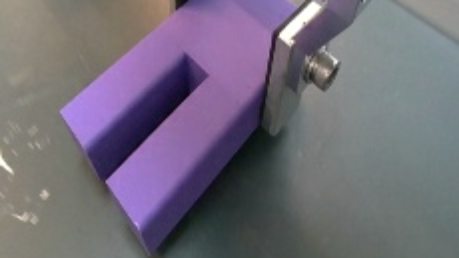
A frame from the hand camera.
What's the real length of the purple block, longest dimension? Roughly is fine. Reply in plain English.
Best guess, 96 millimetres.
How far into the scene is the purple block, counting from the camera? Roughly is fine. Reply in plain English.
About 114 millimetres from the camera.
